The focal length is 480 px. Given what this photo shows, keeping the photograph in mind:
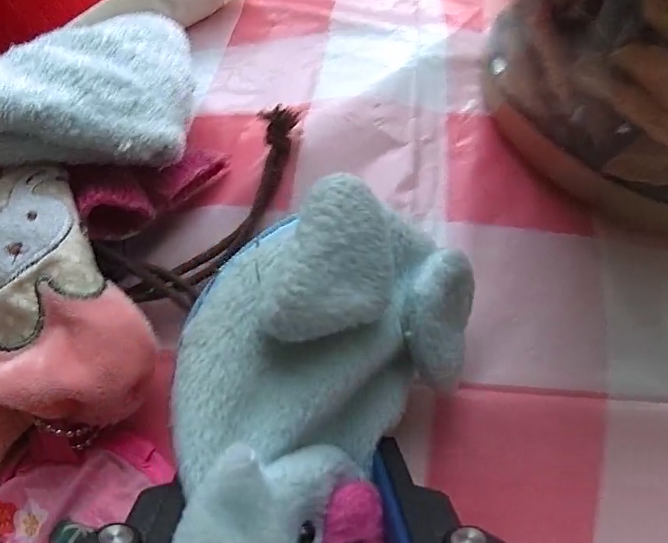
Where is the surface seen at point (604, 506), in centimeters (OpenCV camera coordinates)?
(8.3, 6.7, 11.4)

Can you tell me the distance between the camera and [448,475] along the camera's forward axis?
127 mm

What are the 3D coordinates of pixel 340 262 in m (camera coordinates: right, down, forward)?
(0.001, -0.002, 0.098)

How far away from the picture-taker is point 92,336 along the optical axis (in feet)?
0.395

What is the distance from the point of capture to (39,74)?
0.133 meters

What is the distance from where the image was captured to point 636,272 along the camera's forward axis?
0.145 metres

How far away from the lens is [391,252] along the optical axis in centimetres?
10.7

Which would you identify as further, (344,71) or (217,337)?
(344,71)

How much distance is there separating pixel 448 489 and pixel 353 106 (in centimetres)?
14.9

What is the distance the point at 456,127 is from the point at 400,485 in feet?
0.462

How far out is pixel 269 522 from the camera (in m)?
0.075

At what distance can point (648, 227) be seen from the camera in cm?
14.8

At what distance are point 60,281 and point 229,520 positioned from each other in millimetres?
89

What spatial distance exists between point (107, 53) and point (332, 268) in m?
0.127

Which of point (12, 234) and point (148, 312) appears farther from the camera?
point (148, 312)

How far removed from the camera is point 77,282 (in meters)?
0.124

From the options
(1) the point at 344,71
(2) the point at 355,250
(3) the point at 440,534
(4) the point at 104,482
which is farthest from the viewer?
(1) the point at 344,71

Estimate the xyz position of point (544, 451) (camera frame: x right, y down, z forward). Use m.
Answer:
(0.064, 0.052, 0.125)

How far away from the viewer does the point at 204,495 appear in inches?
2.90

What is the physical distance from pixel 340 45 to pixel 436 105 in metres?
0.061

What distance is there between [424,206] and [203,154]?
0.275 ft

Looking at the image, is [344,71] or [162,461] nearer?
[162,461]

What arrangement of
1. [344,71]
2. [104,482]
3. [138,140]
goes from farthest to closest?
[344,71]
[138,140]
[104,482]
